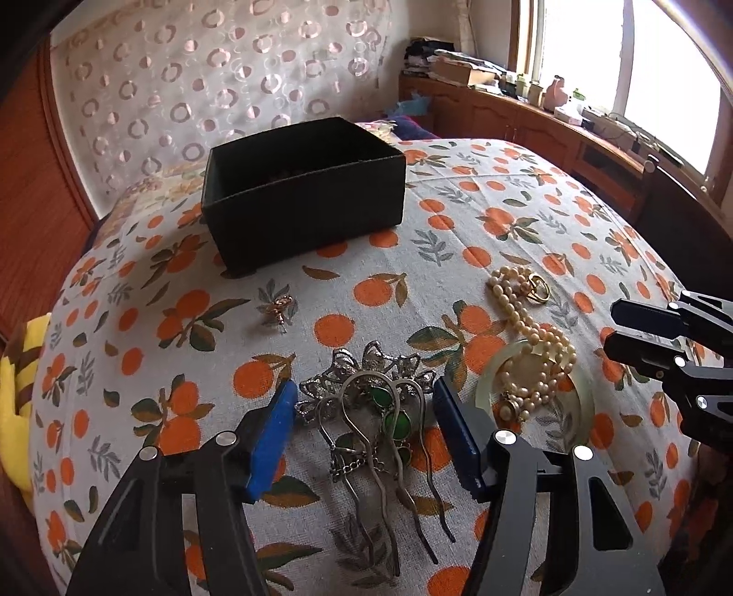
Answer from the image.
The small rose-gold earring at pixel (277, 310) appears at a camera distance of 0.154 m.
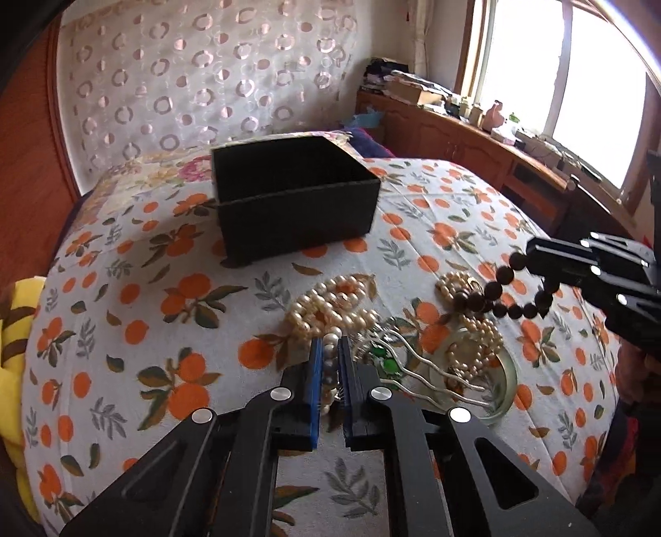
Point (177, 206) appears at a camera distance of 0.245 m.
